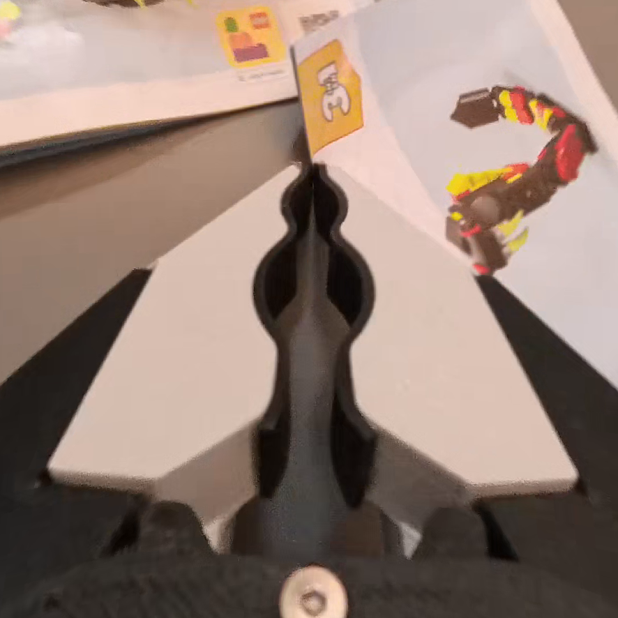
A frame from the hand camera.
> Depth estimate for the spot at (452, 92), please.
Approximately 0.16 m.
> Is the spot at (145, 44) at a shallower depth than the spot at (547, 8)? True or false?
True.
> how far away is the spot at (585, 420) from the camera in this shot
Approximately 0.07 m.
> How far into the scene is the spot at (228, 104), counting from the camera?
Approximately 0.15 m.
> what is distance of the spot at (75, 513) to the camera
Approximately 0.07 m.
> What is the distance between the camera and the spot at (24, 514)?
Approximately 0.07 m.
> How long would a straight line from the spot at (145, 44) to the spot at (547, 8) be?
Approximately 0.13 m.
